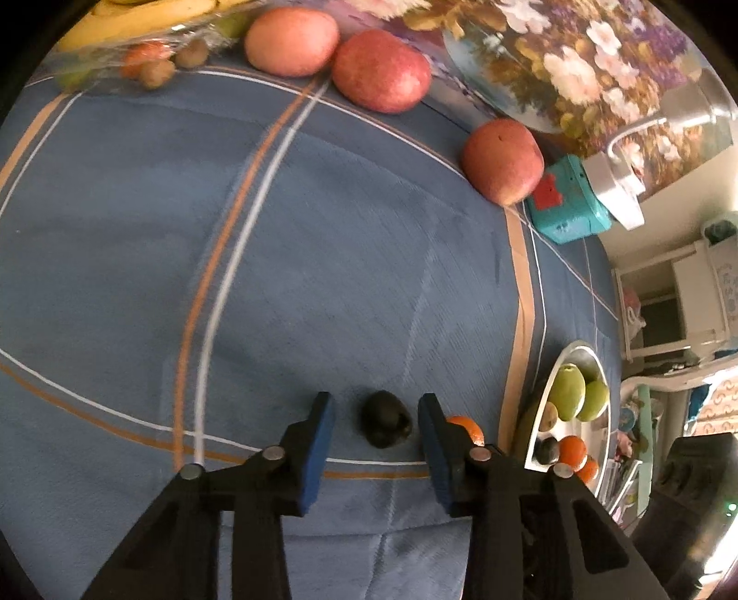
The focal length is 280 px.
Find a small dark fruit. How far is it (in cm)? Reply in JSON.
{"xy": [386, 419], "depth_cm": 11.9}
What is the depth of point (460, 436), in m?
0.087
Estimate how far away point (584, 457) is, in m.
0.191
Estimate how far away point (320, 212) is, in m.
0.138
